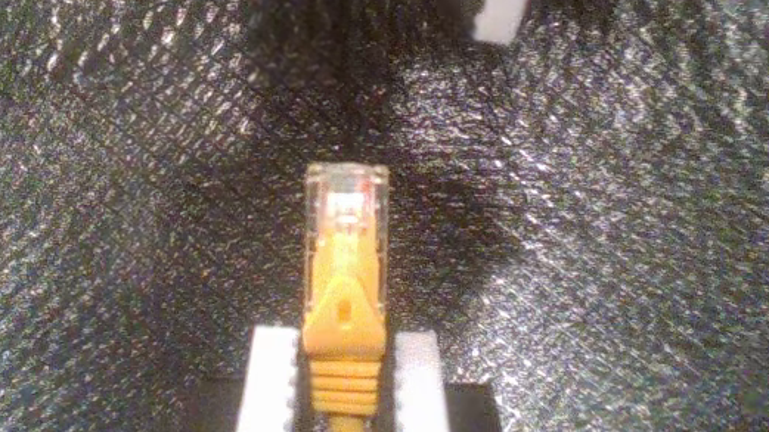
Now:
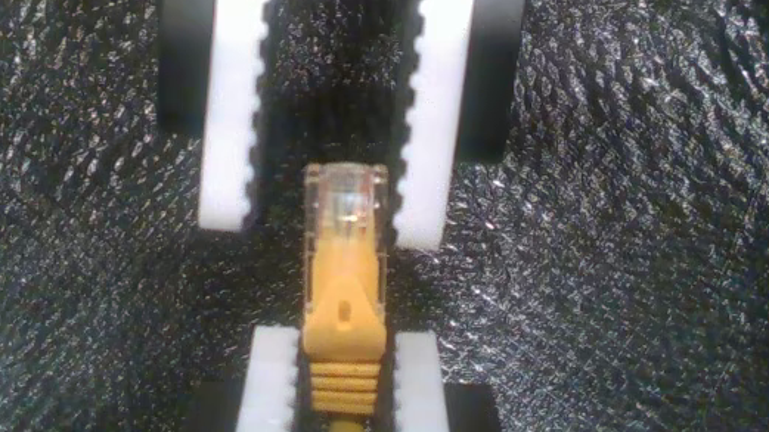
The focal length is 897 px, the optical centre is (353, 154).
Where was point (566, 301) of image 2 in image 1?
[590, 229]
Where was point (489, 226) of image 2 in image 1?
[505, 141]
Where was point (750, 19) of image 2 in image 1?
out of view
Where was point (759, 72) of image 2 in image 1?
out of view
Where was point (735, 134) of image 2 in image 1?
out of view
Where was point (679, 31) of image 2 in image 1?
out of view
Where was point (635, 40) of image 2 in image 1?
out of view
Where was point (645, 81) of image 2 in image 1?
out of view
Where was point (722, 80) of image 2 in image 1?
out of view
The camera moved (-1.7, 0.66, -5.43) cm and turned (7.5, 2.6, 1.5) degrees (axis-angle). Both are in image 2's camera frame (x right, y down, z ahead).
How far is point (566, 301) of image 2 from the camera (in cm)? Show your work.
Match in image 1: (590, 229)
Lens distortion: small
Without the rotation = (590, 229) rotated by (-7.5, -2.6, -1.5) degrees = (554, 342)
Parallax in y = 342 - 301 = 41 px
Pixels from centre = 342 - 154 = 188 px
Depth = (focal length * move down - pixels from centre * move ahead) / parallax = (897 * 0.66 - 188 * (-5.43)) / 41 = (592.02 - (-1020.84)) / 41 = 1612.86 / 41 = 39.3 cm
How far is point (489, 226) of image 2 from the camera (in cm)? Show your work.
Match in image 1: (505, 141)
Lens distortion: small
Without the rotation = (505, 141) rotated by (-7.5, -2.6, -1.5) degrees = (465, 255)
Parallax in y = 255 - 226 = 29 px
Pixels from centre = 255 - 154 = 101 px
Depth = (focal length * move down - pixels from centre * move ahead) / parallax = (897 * 0.66 - 101 * (-5.43)) / 29 = (592.02 - (-548.43)) / 29 = 1140.45 / 29 = 39.3 cm
